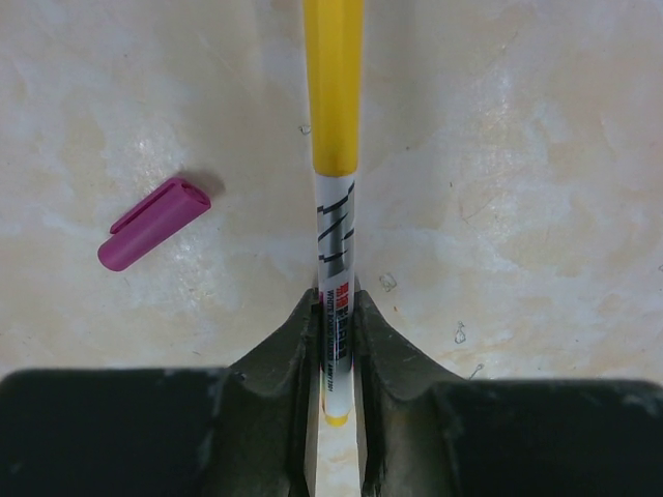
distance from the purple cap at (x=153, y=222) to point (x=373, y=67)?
8.3cm
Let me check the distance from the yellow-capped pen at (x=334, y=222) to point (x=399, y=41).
5.8cm
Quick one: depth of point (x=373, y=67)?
11.8cm
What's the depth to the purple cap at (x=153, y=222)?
12.9cm
